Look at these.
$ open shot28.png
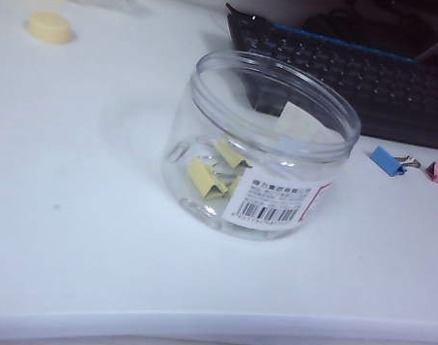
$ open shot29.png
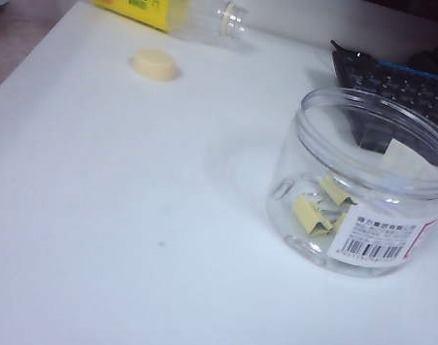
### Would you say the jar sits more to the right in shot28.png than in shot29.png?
no

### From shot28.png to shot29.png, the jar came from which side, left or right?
left

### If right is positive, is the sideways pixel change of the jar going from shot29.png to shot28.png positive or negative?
negative

